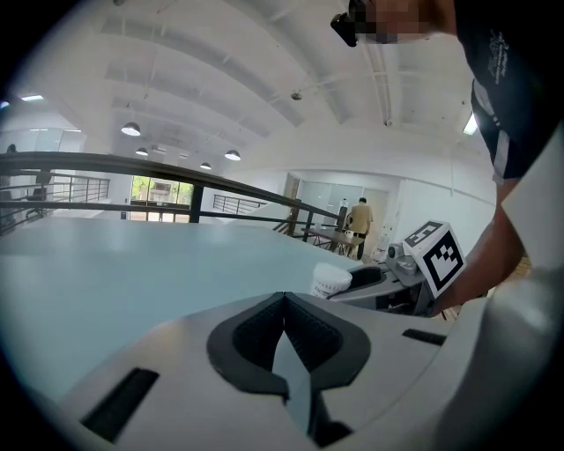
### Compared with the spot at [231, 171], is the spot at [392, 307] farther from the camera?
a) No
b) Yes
a) No

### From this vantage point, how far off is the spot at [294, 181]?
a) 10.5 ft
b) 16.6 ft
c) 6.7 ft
b) 16.6 ft

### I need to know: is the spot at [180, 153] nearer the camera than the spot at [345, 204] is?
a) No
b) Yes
a) No

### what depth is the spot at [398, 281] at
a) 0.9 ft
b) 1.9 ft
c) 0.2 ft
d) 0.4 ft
d) 0.4 ft

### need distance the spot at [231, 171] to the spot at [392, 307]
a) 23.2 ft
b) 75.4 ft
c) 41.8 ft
a) 23.2 ft

